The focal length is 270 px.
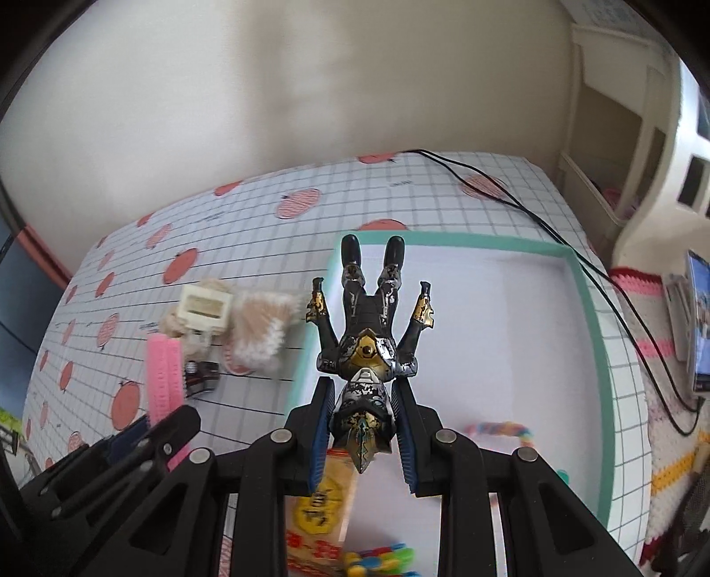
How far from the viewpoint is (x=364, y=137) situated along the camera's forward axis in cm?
42.8

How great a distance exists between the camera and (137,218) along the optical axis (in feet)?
1.957

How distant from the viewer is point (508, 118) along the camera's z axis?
33.9 centimetres

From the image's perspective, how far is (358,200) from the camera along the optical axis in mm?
335

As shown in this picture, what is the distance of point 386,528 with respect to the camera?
140 millimetres

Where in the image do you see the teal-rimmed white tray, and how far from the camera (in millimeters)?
(595, 320), 161 millimeters

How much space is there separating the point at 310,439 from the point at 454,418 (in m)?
0.129

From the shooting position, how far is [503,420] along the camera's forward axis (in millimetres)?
165

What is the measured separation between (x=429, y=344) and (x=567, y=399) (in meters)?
0.125

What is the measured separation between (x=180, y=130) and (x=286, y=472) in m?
0.665

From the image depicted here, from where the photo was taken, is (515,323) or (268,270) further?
(268,270)

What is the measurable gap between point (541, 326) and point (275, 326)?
0.734 feet

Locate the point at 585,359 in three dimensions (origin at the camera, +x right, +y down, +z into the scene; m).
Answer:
(0.187, 0.039, 0.166)

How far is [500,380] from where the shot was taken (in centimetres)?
18.1

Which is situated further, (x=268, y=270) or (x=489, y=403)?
(x=268, y=270)

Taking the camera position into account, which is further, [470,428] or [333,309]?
[333,309]

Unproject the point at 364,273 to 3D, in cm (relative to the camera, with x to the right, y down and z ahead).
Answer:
(0.5, -3.7, 25.7)

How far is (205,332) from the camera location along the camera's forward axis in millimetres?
221
